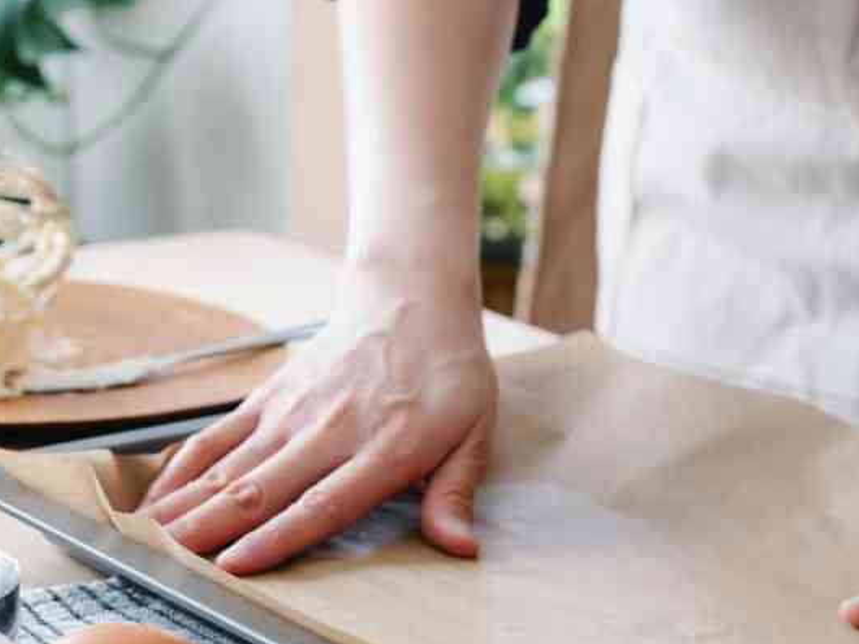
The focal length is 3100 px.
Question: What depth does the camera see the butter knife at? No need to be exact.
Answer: around 1.2m

